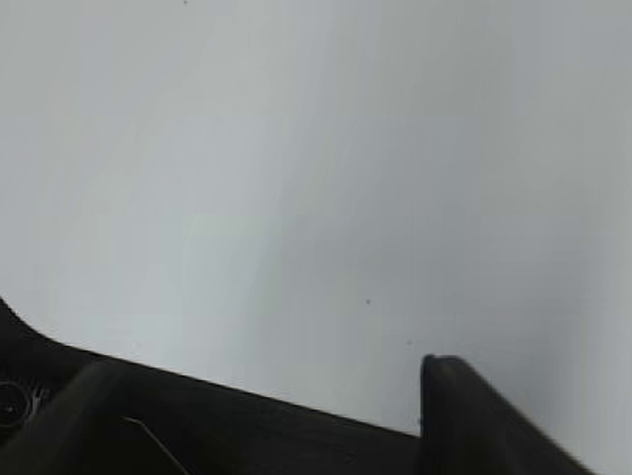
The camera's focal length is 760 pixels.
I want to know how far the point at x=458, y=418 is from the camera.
0.10 meters

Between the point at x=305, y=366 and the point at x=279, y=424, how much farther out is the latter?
0.72 meters

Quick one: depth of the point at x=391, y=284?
0.30 meters

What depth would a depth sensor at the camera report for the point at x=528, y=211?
0.31 meters

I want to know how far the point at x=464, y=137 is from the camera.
0.31 meters

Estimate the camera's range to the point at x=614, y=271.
0.31 meters

